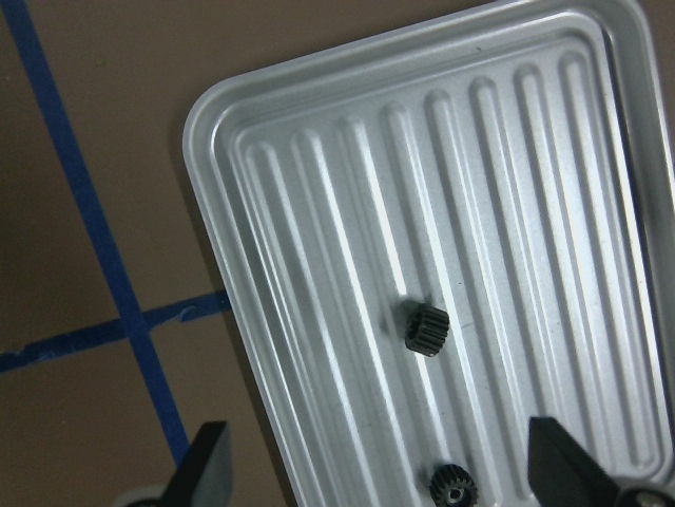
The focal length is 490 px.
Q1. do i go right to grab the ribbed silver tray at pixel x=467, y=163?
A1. Yes

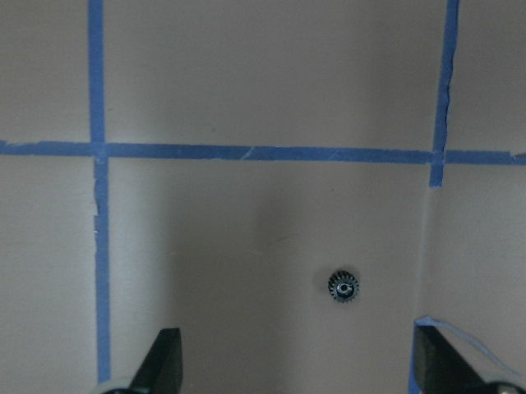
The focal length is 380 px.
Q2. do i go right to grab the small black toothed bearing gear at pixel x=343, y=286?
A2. Yes

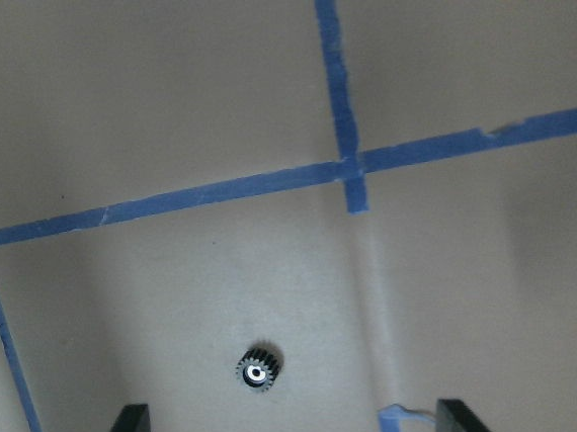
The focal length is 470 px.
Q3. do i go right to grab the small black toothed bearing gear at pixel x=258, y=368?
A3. No

